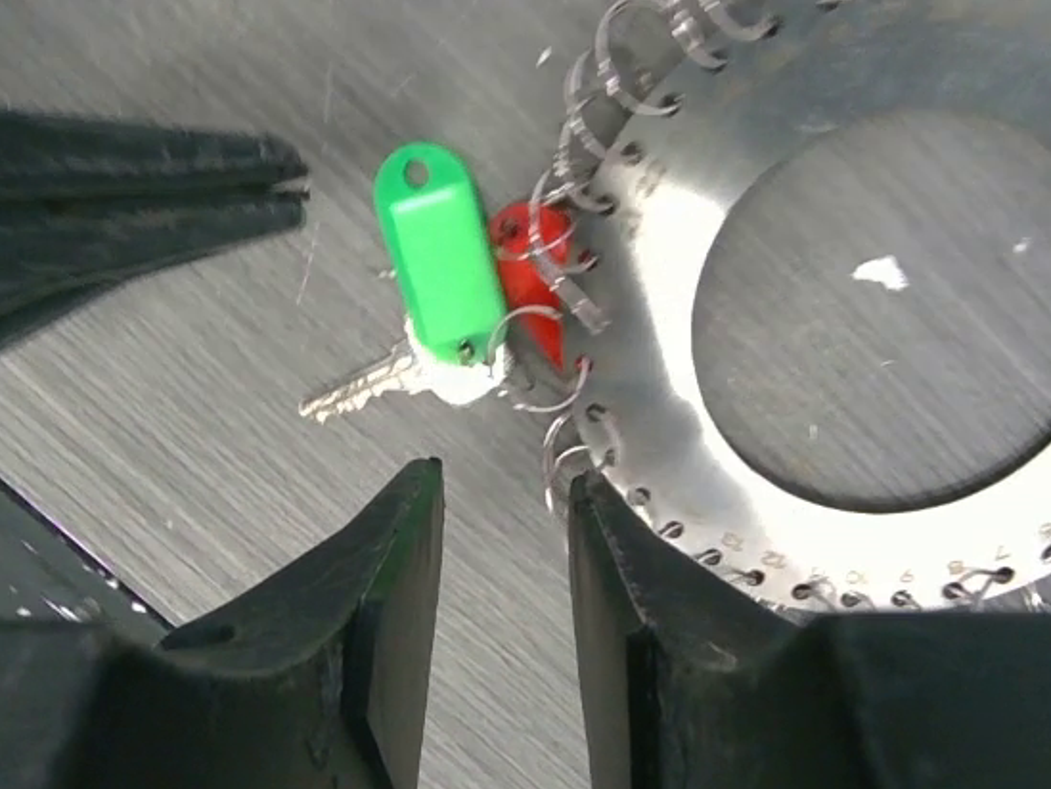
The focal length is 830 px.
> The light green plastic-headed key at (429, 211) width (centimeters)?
2.1cm
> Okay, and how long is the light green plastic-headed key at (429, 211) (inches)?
1.9in
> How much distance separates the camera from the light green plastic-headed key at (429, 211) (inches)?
6.7in
